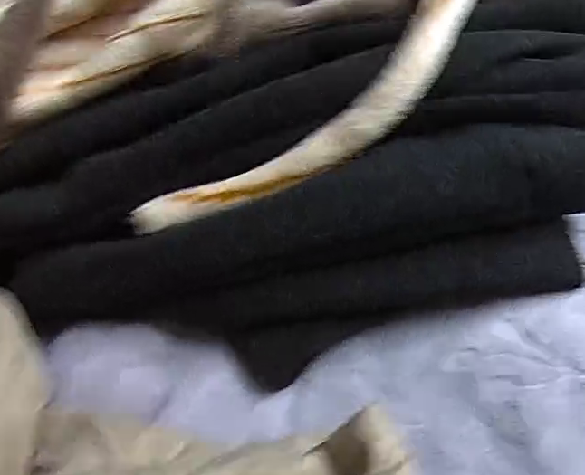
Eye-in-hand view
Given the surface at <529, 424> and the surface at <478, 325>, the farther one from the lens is the surface at <478, 325>.
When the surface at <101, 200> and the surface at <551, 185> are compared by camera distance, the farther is the surface at <101, 200>.
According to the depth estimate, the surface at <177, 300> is 25.3 centimetres from the camera.
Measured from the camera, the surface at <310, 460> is 19.0 centimetres away.
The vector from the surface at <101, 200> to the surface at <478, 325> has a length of 18.2 centimetres.
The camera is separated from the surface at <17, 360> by 22.2 centimetres.
